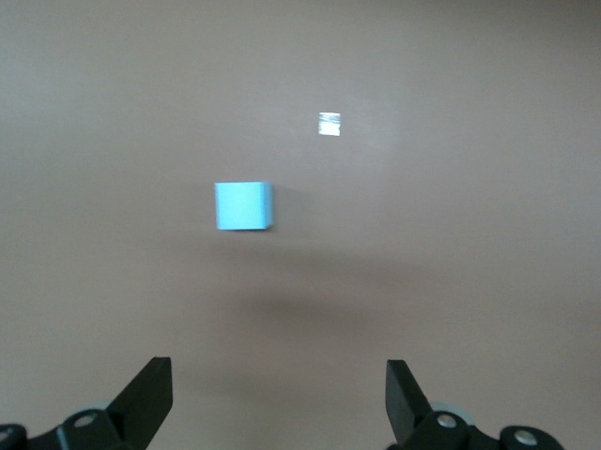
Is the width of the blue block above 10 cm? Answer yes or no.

No

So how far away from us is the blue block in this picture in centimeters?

About 46.4 cm

